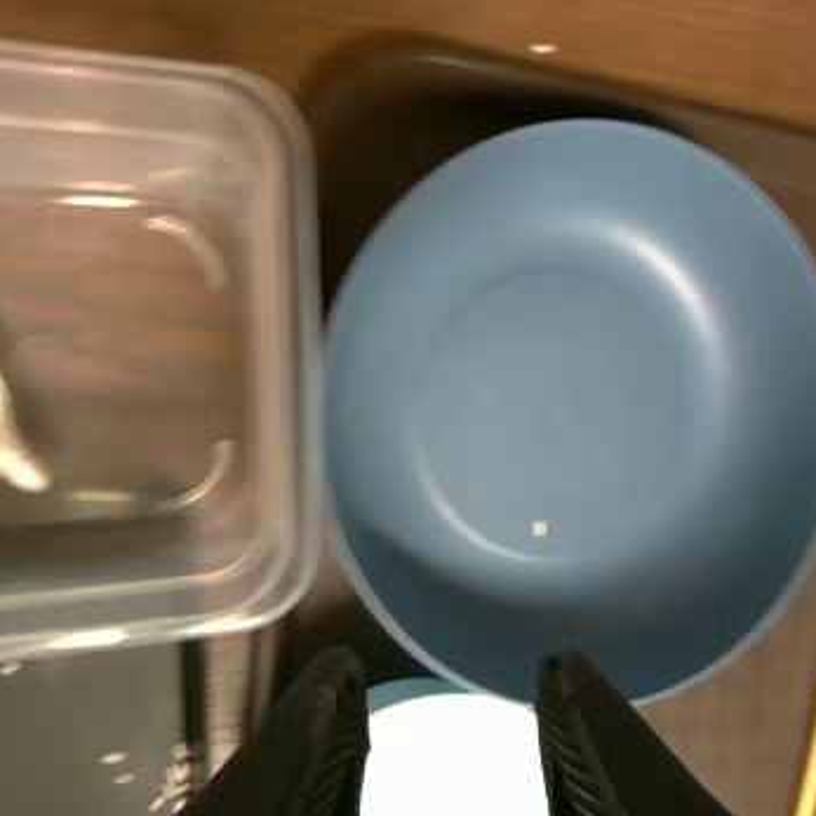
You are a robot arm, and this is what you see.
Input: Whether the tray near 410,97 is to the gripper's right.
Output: no
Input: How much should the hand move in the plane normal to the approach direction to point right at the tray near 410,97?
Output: left: 1.6 cm and up: 5.4 cm
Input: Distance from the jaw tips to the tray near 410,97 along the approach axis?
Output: 24.0 cm
